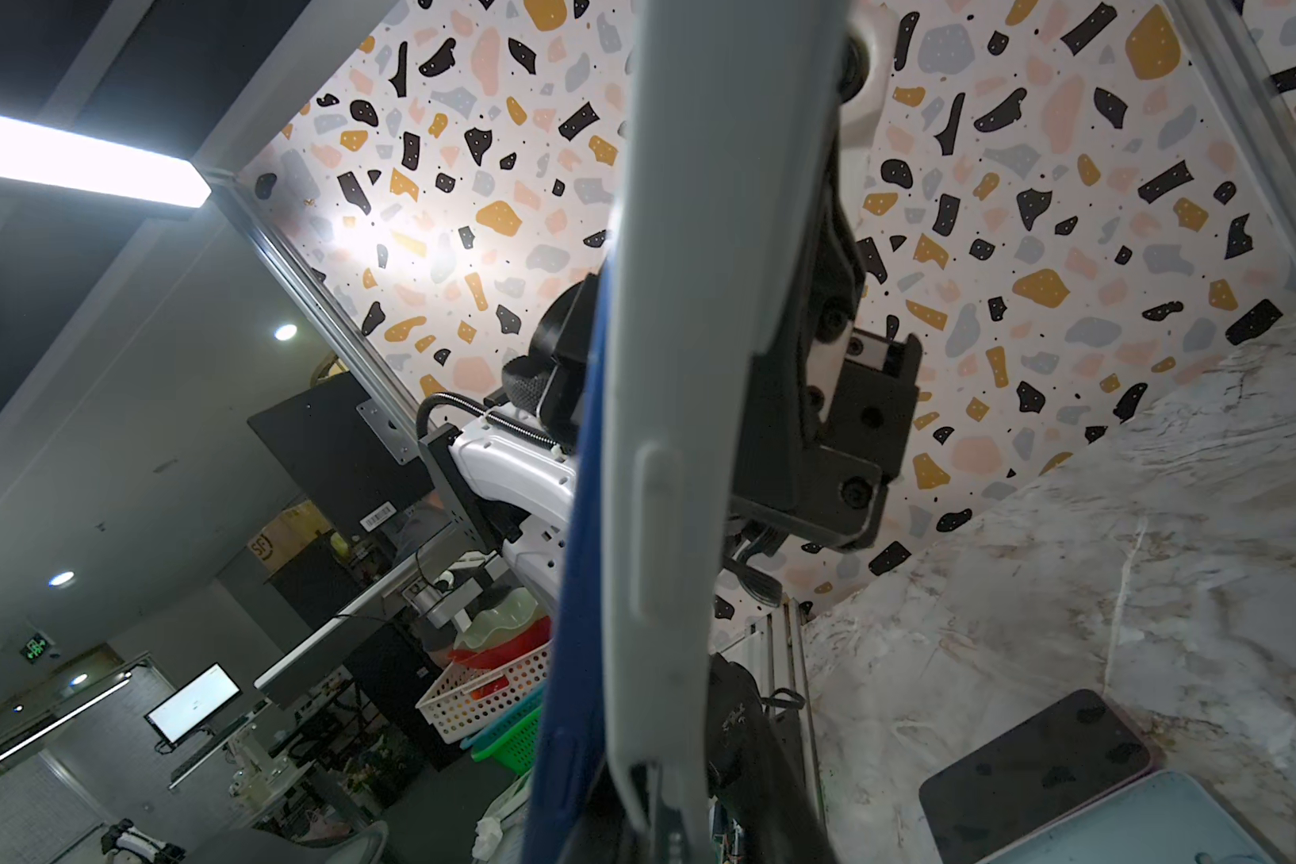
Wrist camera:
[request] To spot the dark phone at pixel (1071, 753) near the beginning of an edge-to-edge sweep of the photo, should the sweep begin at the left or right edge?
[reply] Right
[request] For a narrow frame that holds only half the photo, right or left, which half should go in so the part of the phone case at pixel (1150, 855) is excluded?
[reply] Left
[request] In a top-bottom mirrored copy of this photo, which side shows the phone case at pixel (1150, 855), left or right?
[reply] Right
